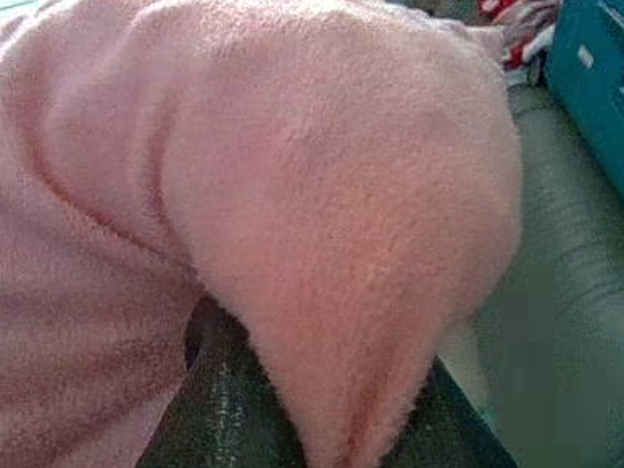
[INFO] estimated 3D distance, the surface at [331, 168] to the surface at [307, 213]: 0.5 cm
[INFO] straight-line distance the surface at [337, 55] to the surface at [299, 317]: 3.1 cm
[INFO] the surface at [271, 170] depth: 7.1 cm
